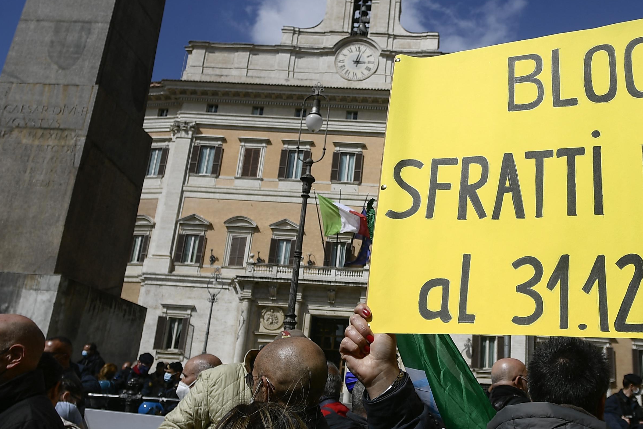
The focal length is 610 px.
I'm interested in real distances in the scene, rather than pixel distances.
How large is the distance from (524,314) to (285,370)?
1.07 meters

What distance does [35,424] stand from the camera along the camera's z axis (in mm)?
2058

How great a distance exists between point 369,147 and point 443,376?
2678 centimetres

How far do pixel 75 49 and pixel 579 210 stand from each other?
20.8ft

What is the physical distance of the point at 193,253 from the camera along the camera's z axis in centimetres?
2931

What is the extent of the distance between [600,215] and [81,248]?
566cm

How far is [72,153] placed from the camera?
250 inches

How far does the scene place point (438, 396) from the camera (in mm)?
3903

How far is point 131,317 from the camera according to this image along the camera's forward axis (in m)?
7.80

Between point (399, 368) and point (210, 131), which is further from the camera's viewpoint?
point (210, 131)

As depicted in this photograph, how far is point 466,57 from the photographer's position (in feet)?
6.86

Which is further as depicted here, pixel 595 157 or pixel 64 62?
pixel 64 62

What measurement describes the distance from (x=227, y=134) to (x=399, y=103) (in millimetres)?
30610

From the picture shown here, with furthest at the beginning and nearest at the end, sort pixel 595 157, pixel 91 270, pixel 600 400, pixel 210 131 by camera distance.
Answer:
pixel 210 131
pixel 91 270
pixel 600 400
pixel 595 157

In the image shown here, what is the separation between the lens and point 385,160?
77.1 inches

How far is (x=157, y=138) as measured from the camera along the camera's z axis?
33.1 m

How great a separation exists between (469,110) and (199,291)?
2732cm

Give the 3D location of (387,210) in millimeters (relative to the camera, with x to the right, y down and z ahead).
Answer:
(203, -10, 1833)

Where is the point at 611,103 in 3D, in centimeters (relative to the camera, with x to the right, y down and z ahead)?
(89, -34, 182)

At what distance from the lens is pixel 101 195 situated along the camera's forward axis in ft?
22.1

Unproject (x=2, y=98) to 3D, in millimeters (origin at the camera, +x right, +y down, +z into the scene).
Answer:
(-3157, -1133, 6726)

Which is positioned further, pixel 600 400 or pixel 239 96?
pixel 239 96

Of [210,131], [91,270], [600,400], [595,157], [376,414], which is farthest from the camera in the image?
[210,131]
